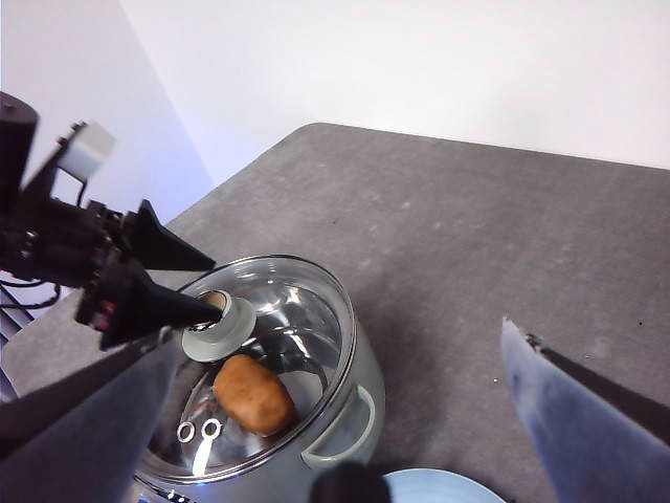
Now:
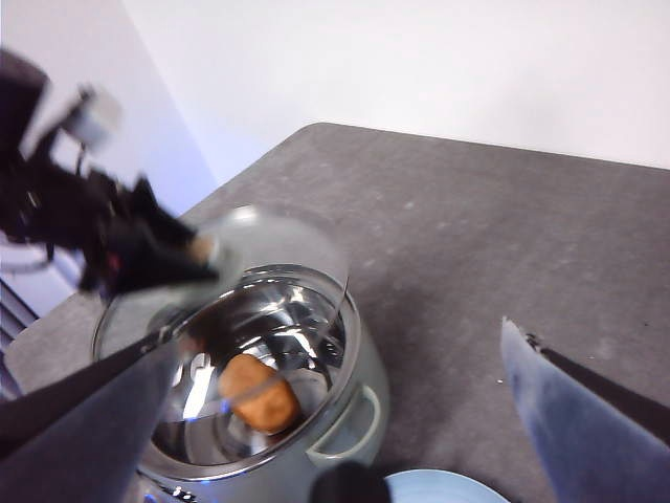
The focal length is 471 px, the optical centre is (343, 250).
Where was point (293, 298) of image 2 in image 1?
[289, 299]
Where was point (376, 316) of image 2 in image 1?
[372, 317]
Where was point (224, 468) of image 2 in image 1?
[218, 471]
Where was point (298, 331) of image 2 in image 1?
[294, 332]
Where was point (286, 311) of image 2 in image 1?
[282, 312]
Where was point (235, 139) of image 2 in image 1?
[232, 140]
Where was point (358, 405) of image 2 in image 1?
[354, 405]
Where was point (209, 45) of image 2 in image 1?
[206, 45]
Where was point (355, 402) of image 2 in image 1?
[351, 403]
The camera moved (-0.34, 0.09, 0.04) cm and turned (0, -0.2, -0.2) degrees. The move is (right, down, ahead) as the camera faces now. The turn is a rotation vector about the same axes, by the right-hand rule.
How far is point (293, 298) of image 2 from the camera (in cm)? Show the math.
Same point in image 1: (289, 299)
Lens distortion: small
With the camera's turn undone = (289, 299) rotated by (0, 0.2, 0.2) degrees = (290, 299)
Parallax in x = 290 - 293 = -3 px, too small to triangulate
Depth ≈ 52.0 cm
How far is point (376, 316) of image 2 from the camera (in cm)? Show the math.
Same point in image 1: (372, 317)
Lens distortion: small
With the camera's turn undone = (372, 317) rotated by (0, 0.2, 0.2) degrees = (373, 317)
Parallax in x = 373 - 376 = -3 px, too small to triangulate
Depth ≈ 61.9 cm
